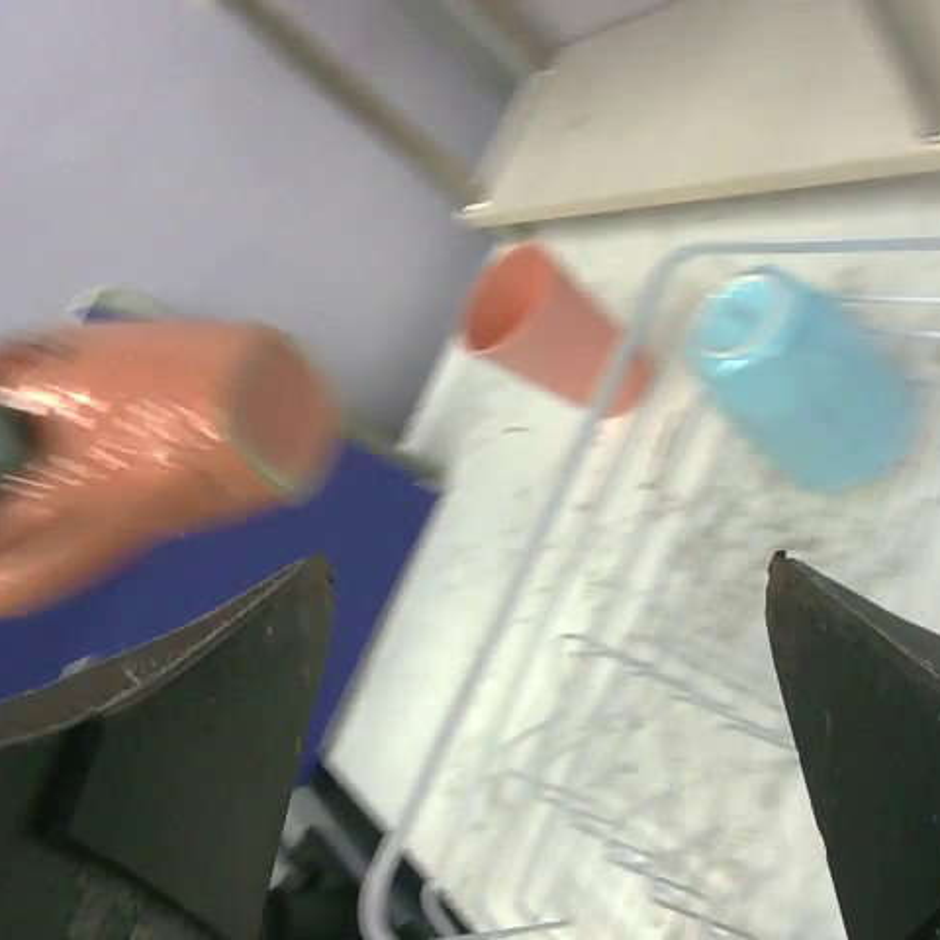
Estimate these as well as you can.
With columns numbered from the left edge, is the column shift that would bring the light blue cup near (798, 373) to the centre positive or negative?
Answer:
negative
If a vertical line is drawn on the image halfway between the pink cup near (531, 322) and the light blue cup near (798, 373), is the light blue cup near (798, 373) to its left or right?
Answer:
right
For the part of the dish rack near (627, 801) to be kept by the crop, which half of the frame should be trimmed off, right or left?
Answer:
left
